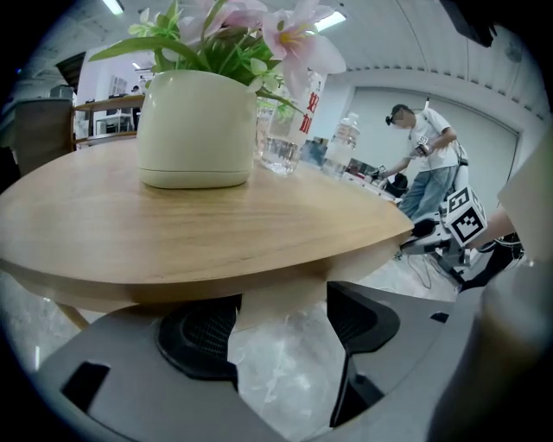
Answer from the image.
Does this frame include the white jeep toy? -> Nope
